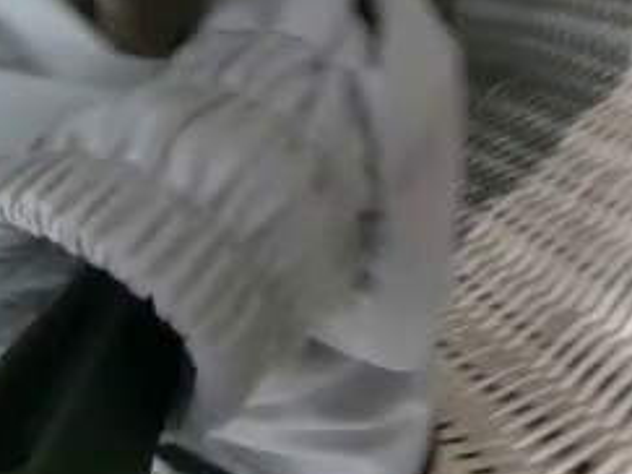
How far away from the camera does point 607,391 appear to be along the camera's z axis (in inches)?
11.77

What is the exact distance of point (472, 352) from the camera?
13.38 inches

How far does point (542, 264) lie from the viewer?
0.354 metres

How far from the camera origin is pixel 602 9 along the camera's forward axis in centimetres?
41.0

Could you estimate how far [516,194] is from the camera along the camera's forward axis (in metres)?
0.390

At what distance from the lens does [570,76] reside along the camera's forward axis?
16.22 inches

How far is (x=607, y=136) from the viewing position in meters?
0.377

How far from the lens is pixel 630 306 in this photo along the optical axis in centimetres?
31.5
